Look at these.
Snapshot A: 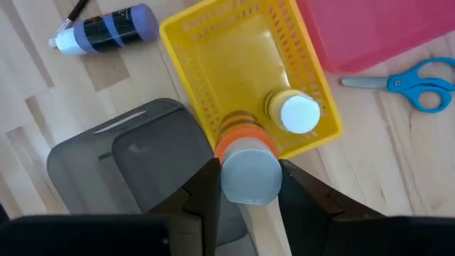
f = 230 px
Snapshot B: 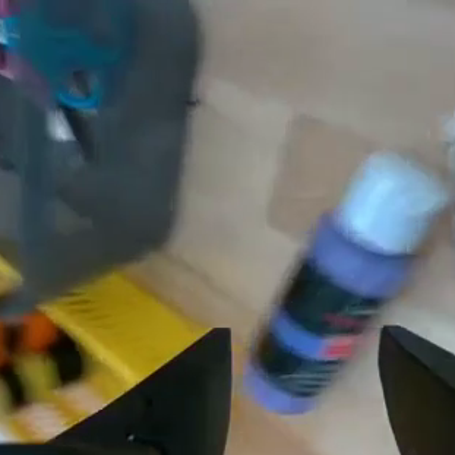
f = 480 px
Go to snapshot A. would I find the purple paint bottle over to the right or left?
left
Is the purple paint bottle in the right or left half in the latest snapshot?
right
